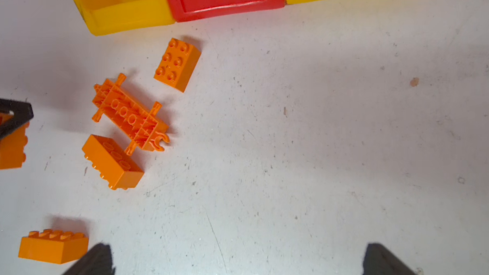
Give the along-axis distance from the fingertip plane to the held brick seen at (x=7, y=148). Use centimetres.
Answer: 16.8 cm.
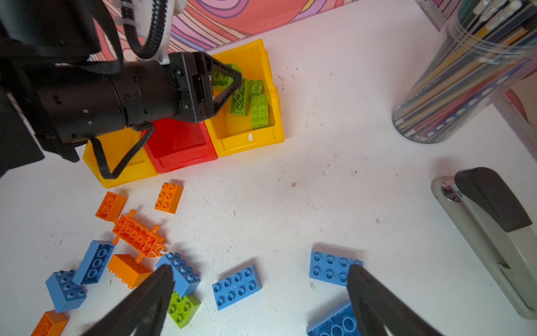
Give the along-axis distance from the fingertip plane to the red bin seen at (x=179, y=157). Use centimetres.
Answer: 24.9 cm.
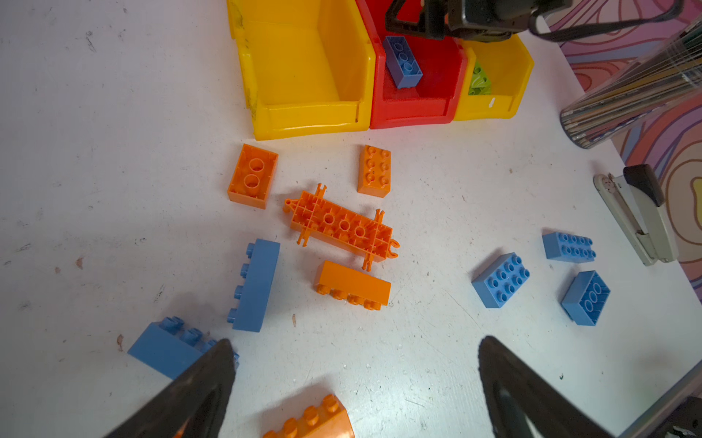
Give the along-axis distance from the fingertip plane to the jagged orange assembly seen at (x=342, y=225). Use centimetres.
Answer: 15.1 cm.
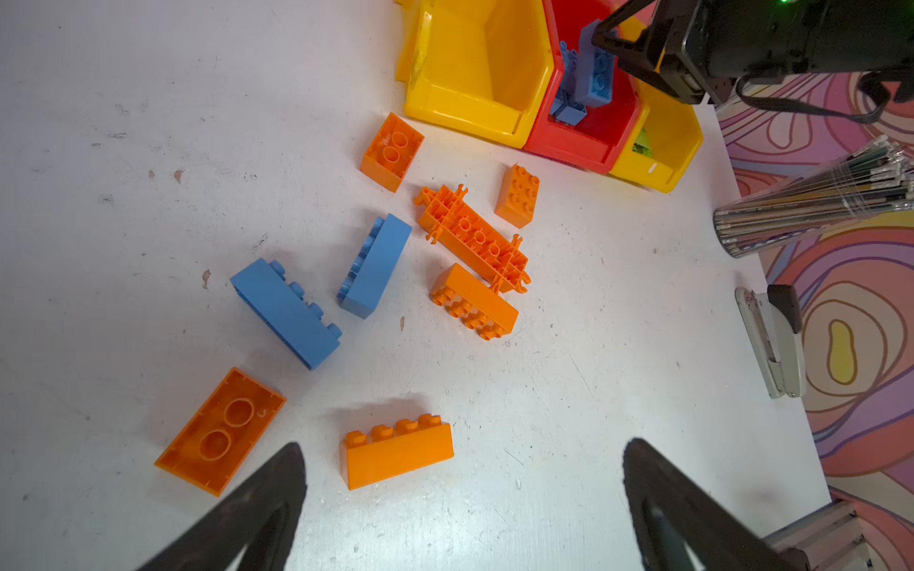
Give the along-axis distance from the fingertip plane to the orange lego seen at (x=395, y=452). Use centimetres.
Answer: 6.4 cm.
